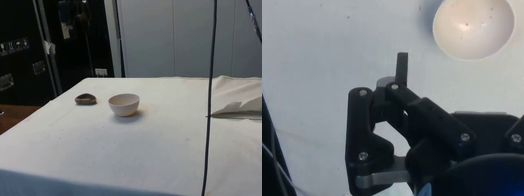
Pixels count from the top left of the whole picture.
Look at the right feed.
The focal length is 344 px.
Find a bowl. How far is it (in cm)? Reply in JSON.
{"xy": [473, 21], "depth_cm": 54.5}
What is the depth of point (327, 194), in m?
0.927
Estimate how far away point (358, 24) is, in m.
0.562
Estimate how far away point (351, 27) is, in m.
0.566
